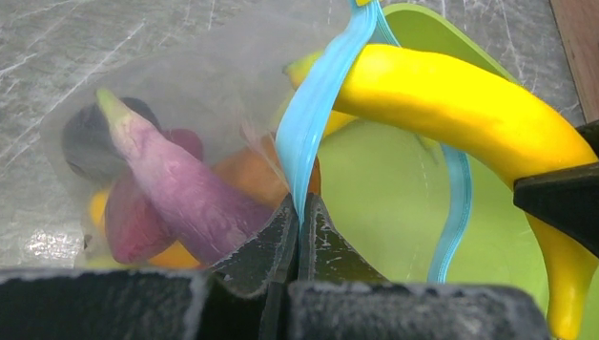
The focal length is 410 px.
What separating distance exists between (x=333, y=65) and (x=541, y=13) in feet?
1.98

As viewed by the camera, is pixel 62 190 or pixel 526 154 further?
pixel 62 190

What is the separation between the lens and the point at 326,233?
10.3 cm

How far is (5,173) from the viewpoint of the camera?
32.5cm

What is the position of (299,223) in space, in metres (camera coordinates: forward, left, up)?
(0.113, 0.000, -0.015)

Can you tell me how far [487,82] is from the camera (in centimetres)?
15.4

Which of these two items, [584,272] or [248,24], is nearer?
[584,272]

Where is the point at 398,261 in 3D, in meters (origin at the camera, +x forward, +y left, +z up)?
(0.400, -0.097, -0.089)

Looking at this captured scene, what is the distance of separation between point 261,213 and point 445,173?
311 mm

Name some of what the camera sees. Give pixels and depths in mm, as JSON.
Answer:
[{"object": "zip-top bag", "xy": [197, 65], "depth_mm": 386}]

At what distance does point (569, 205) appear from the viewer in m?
0.15

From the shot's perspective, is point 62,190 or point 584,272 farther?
point 62,190

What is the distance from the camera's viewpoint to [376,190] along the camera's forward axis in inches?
16.28

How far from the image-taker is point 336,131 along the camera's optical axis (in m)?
0.42

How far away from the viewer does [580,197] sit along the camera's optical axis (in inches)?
5.56

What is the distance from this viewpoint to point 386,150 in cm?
43.0

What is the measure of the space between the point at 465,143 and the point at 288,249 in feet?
0.33

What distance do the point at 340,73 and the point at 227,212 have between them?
3.57 inches
